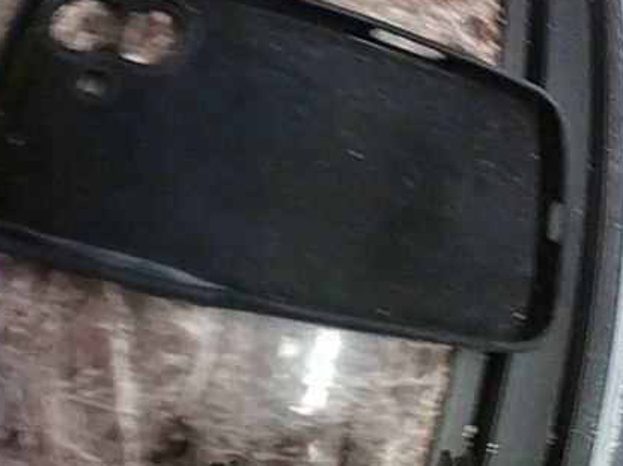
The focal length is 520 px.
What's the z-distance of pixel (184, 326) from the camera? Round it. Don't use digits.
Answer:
eleven centimetres
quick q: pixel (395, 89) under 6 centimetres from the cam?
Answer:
nope
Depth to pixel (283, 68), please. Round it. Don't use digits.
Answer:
twelve centimetres
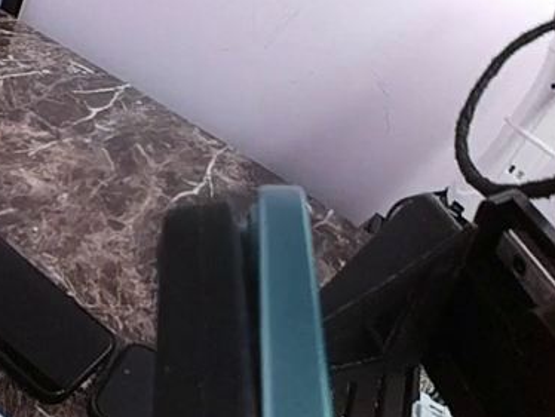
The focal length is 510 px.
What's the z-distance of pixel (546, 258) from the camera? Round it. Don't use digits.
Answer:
thirteen centimetres
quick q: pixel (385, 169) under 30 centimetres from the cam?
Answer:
nope
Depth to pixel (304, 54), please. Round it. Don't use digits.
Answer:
seventy centimetres
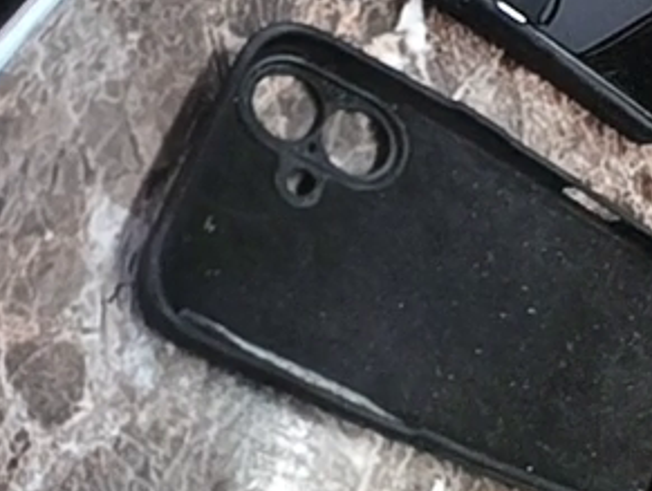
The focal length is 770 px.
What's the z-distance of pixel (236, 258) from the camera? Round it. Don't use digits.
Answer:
sixteen centimetres
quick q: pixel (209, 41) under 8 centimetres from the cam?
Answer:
nope
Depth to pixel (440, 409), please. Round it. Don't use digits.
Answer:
seventeen centimetres
